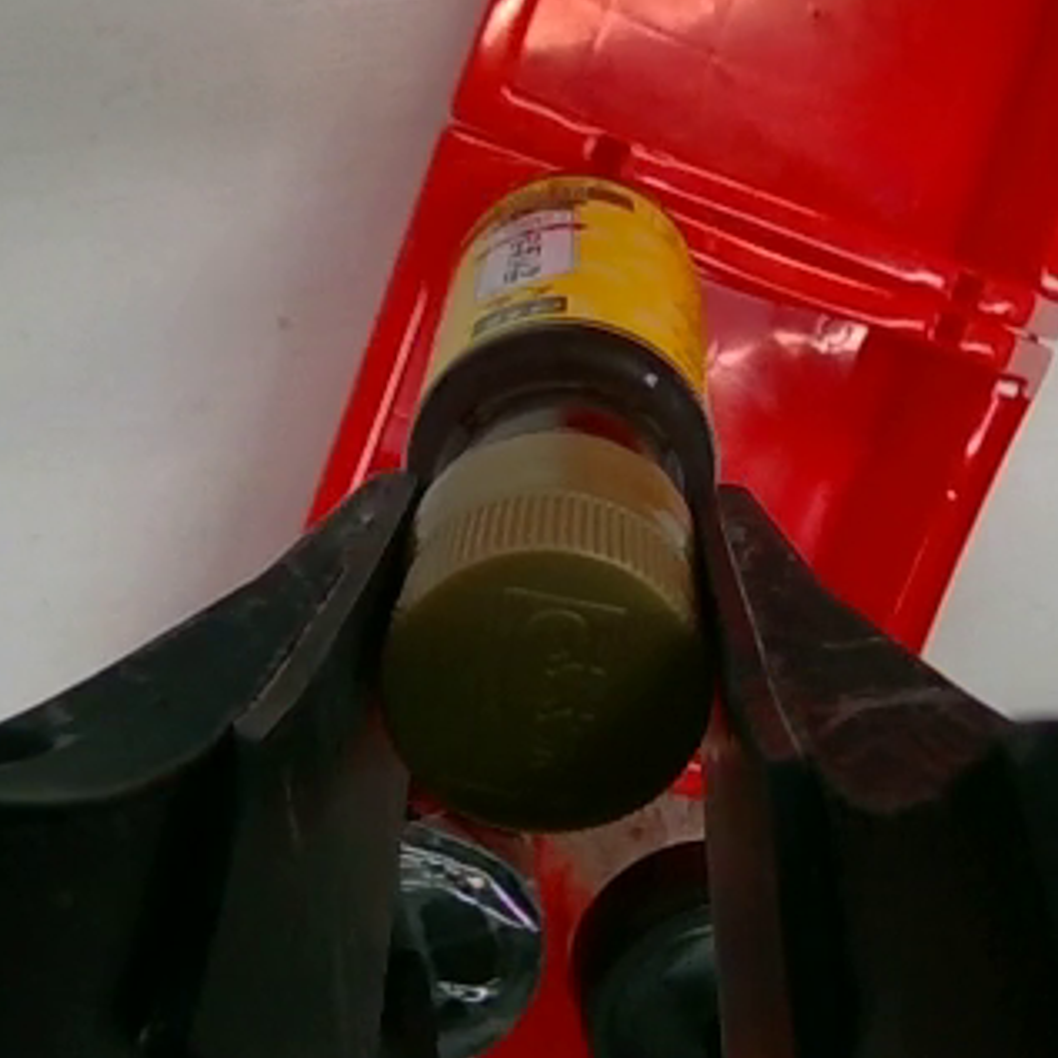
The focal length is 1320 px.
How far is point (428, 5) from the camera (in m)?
0.340
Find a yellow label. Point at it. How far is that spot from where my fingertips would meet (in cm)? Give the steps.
Where the fingertips would meet: at (562, 507), depth ≈ 14.9 cm
Yellow label: at (572, 248), depth ≈ 16.8 cm
Forward = object depth - fingertip depth = 16.8 - 14.9 = 1.9 cm
Right of the fingertips ≈ 0.1 cm
Down from the fingertips ≈ -3.1 cm
Straight-line distance = √(forward² + right² + down²) = √(1.9² + 0.1² + (-3.1)²) = 3.6 cm
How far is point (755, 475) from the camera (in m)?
0.383
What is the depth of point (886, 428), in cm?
37.9
